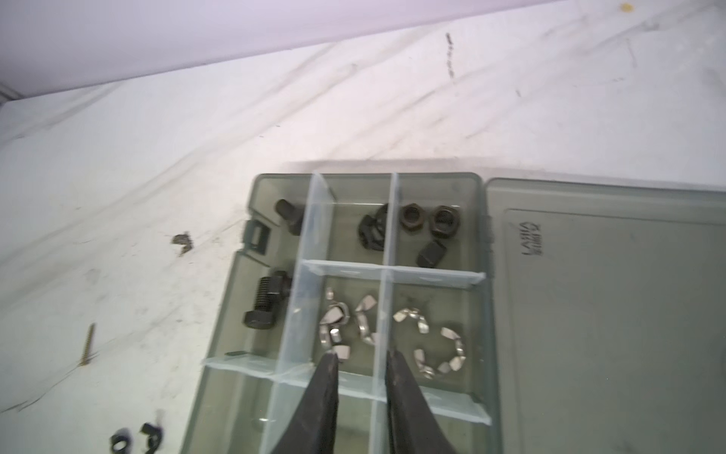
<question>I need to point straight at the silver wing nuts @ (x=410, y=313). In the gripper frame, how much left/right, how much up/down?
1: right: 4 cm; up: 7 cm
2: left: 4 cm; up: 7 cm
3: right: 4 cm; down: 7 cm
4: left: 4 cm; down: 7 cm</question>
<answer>3</answer>
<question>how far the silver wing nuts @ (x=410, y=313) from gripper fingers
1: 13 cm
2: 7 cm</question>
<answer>1</answer>
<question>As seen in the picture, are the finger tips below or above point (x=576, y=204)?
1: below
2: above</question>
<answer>1</answer>
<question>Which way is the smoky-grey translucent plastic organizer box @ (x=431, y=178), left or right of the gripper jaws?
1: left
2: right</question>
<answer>2</answer>
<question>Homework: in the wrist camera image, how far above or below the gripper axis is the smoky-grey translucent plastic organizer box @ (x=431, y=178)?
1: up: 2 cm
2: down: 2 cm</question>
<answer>1</answer>
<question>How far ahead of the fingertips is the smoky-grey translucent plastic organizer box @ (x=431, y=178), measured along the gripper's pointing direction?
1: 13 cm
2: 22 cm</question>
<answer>1</answer>
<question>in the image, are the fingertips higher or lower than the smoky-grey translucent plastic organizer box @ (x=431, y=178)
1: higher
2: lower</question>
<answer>2</answer>
